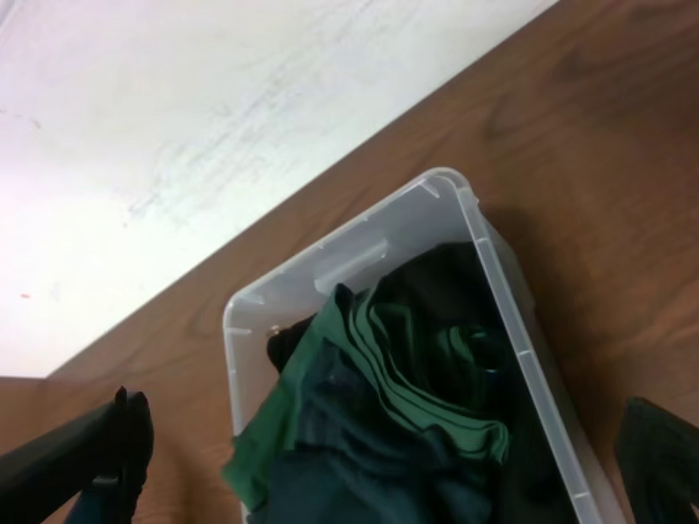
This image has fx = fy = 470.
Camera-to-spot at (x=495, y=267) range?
Estimated at 12.5 inches.
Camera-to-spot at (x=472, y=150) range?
Estimated at 19.2 inches.
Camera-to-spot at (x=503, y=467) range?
Estimated at 12.4 inches.
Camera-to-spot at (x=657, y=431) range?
Estimated at 3.1 inches.
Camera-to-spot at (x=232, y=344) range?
Estimated at 18.3 inches.
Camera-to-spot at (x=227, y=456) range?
Estimated at 24.5 inches.
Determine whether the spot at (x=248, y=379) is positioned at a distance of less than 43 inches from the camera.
yes
